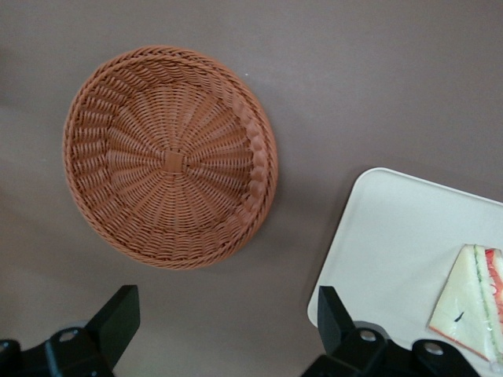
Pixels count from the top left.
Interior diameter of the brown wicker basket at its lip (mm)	274
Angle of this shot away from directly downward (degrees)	14
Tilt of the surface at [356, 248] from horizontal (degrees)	1
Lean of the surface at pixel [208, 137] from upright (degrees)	88
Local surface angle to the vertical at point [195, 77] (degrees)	25
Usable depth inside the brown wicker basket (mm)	46
